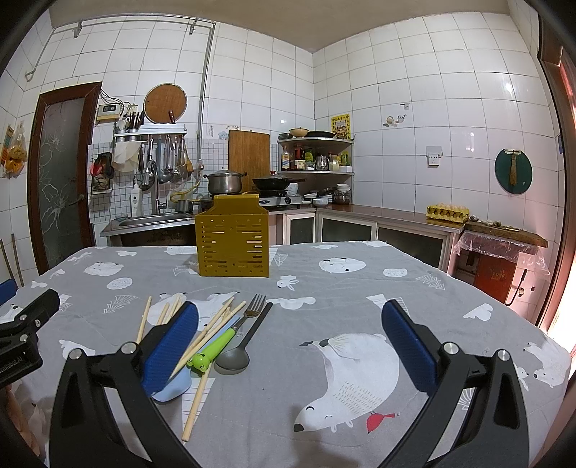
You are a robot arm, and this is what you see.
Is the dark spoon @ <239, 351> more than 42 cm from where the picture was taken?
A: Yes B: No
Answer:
B
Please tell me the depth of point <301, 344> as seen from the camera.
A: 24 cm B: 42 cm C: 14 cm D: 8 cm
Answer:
A
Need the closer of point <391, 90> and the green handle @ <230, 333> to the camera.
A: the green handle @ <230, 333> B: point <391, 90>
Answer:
A
